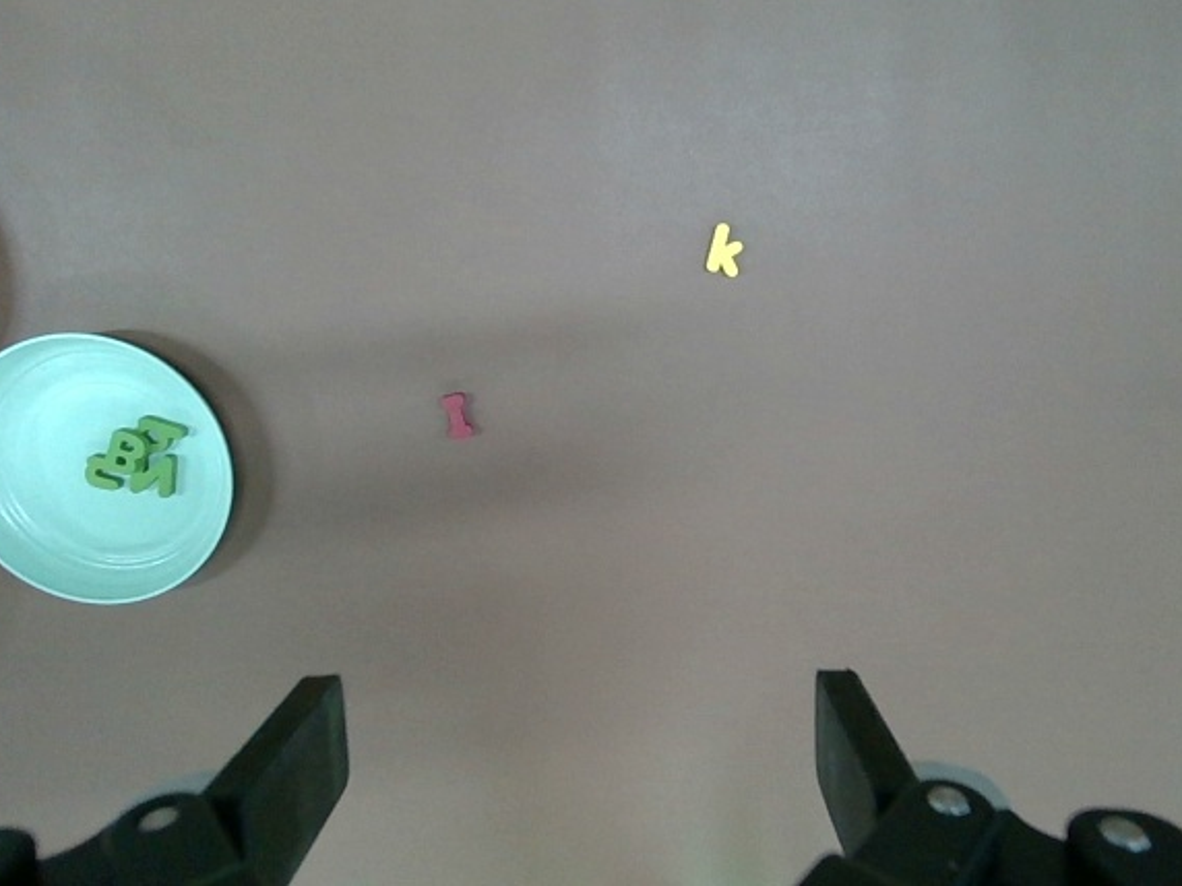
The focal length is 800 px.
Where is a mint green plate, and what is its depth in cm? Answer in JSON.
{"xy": [48, 399], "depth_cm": 56.6}
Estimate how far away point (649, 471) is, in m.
0.59
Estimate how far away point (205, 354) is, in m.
0.57
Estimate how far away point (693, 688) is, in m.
0.62
